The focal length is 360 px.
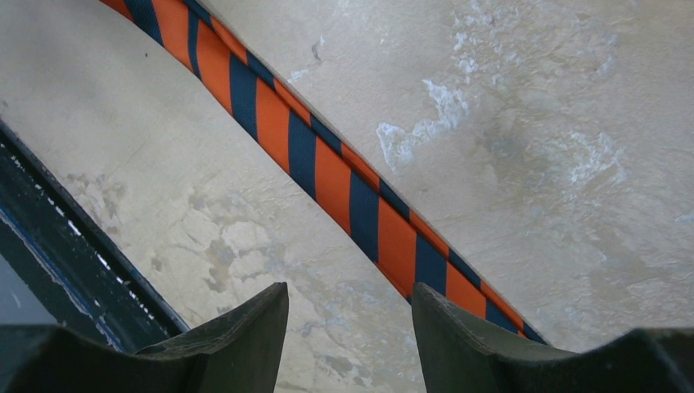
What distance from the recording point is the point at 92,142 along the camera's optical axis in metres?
0.312

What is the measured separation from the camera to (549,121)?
189mm

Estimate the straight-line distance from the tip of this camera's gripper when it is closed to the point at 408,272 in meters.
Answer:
0.090

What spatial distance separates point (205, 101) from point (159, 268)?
0.518 feet

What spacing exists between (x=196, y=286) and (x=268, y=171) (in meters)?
0.131

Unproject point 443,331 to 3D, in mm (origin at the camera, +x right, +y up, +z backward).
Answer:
(24, -35, -96)

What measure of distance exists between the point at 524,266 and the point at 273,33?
0.704 feet

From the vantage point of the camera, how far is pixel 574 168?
0.189 m

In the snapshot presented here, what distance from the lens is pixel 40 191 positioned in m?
0.347

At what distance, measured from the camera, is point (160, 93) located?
27.5cm

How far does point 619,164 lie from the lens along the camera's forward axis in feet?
0.597

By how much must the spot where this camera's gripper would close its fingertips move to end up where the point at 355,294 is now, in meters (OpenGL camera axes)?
(0.004, -0.030, -0.106)

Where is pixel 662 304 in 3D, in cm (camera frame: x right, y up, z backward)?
(16.6, -5.5, -18.8)

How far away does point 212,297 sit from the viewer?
301 mm

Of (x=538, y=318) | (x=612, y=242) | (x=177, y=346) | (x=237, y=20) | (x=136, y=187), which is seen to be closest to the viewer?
(x=177, y=346)

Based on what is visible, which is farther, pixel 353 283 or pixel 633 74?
pixel 353 283

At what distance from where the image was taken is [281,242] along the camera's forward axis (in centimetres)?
26.5

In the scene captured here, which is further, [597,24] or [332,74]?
[332,74]

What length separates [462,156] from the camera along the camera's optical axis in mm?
208

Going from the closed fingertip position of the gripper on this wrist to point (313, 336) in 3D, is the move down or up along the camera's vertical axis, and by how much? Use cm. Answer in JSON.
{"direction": "down", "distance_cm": 6.9}

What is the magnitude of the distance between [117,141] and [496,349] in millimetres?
335

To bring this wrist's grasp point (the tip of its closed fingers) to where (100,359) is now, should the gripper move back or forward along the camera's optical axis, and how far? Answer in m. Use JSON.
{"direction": "back", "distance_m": 0.104}

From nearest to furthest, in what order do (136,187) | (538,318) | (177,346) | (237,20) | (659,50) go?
(177,346) < (659,50) < (538,318) < (237,20) < (136,187)

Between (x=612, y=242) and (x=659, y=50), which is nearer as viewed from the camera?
(x=659, y=50)

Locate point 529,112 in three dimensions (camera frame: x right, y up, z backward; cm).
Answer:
(9.5, 4.8, -19.2)

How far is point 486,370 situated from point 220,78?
0.235m

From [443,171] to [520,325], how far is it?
0.105m
